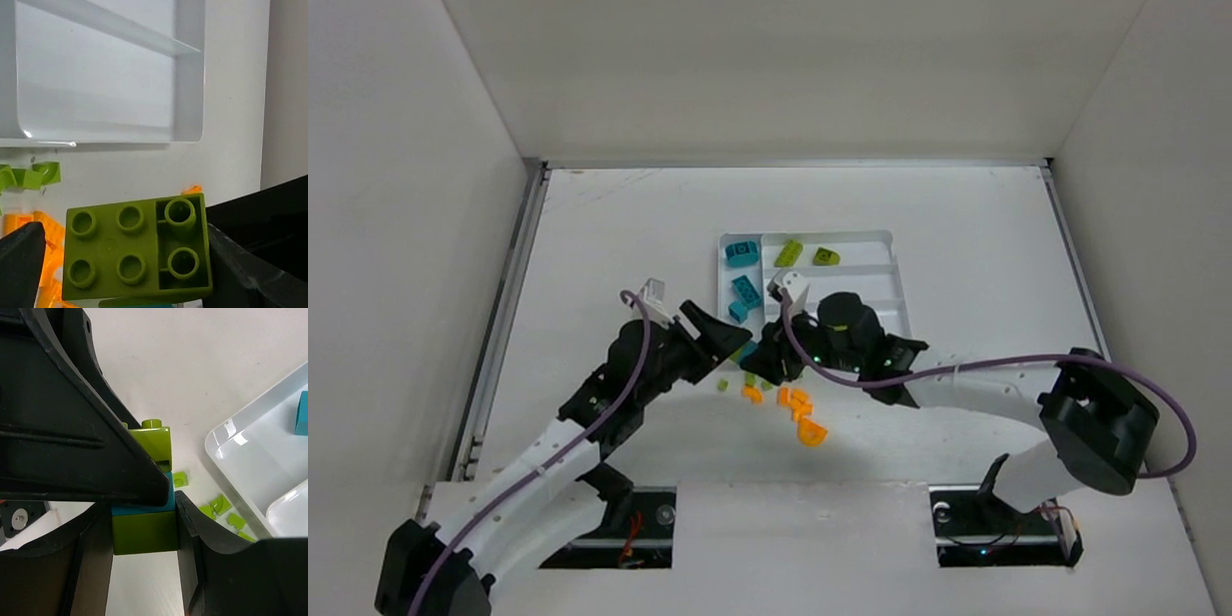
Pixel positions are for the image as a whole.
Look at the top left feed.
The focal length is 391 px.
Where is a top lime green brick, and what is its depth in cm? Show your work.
Pixel: (135, 248)
Edges: (63, 258), (208, 244)
Span in pixels = sqrt((208 - 63)^2 + (258 - 244)^2) = 146 px
True span ≈ 4.7 cm
Distance = focal length * true span / span in pixels = 391 * 4.7 / 146 = 12.6 cm
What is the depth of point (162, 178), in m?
0.45
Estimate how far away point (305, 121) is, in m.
0.75
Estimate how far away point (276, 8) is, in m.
0.77
